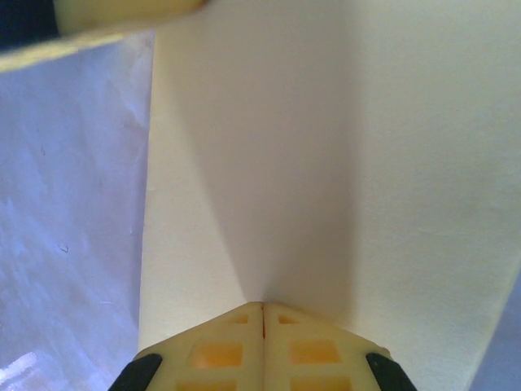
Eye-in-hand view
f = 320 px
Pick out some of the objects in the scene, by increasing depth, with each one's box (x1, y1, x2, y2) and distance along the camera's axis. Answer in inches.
yellow and black object: [0, 0, 207, 72]; 2.0 in
cream paper sheet: [140, 0, 521, 391]; 2.8 in

